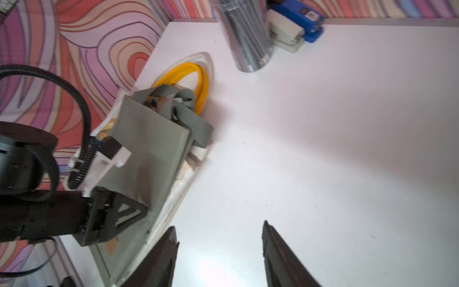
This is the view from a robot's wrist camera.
Along the approach vector, what's the offset from the TCP to the bag at (154, 149)?
The bag at (154, 149) is 231 millimetres ahead.
Is the bag at (154, 149) located at the right of the gripper, in this picture? Yes or no?
no
